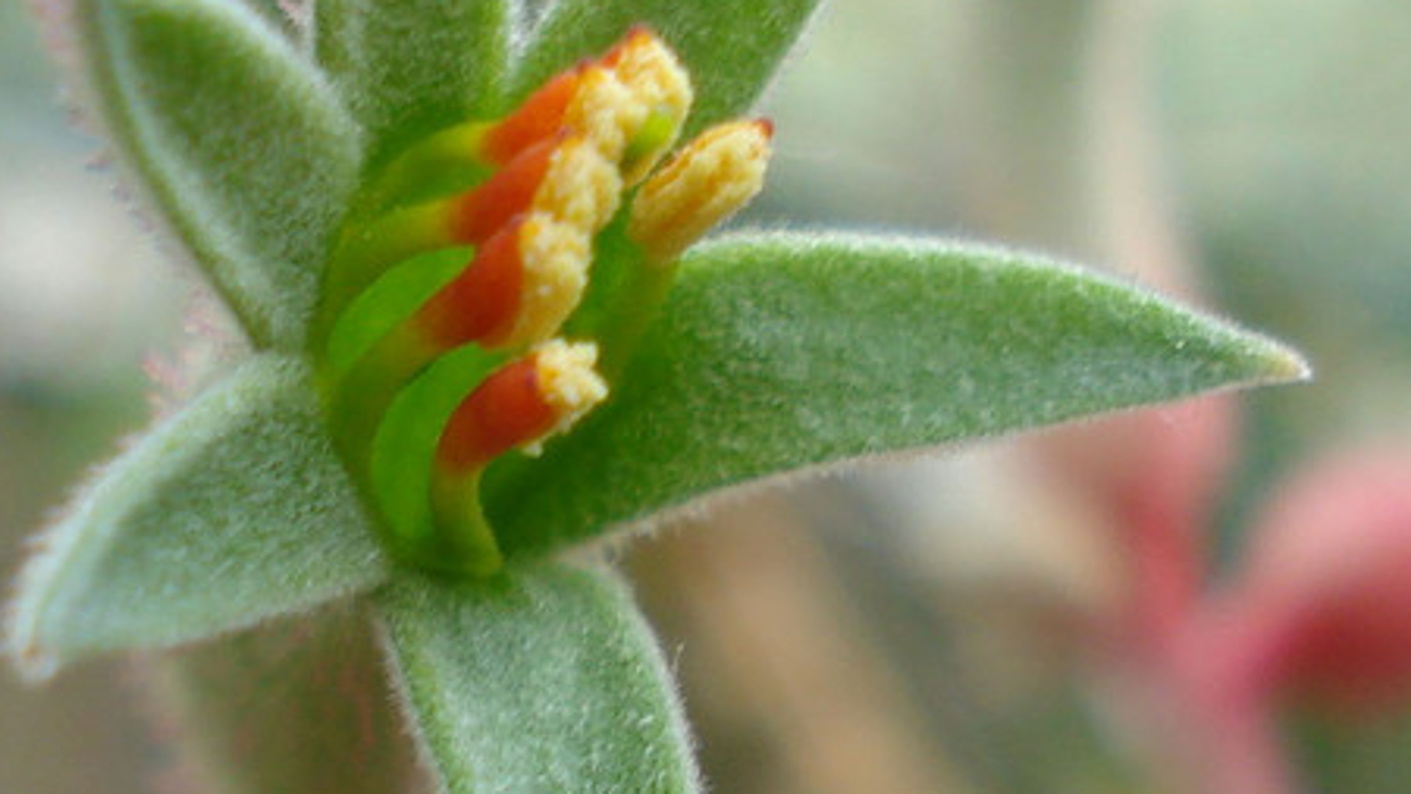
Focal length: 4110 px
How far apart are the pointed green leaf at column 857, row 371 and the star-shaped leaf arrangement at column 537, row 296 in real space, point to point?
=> About 0.8 cm, straight-line.
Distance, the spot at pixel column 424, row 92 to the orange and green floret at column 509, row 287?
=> Around 0.6 cm.
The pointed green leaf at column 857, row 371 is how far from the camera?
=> Close to 9.8 cm.
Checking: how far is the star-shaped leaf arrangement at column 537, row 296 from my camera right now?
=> The camera is 10.1 cm from the star-shaped leaf arrangement at column 537, row 296.
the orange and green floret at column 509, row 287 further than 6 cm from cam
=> Yep.
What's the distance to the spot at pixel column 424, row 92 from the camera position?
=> Around 10.2 cm.
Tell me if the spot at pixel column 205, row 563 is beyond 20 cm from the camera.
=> Nope.
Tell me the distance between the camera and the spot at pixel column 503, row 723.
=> 9.4 cm, roughly.
